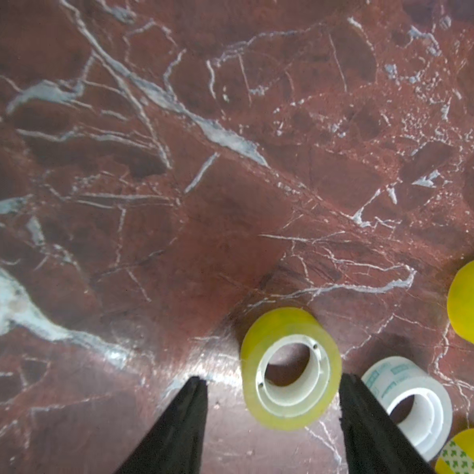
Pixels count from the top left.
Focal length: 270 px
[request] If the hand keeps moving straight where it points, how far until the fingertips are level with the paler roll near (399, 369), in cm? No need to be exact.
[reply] 3cm
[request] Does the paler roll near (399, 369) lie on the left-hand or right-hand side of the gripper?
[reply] right
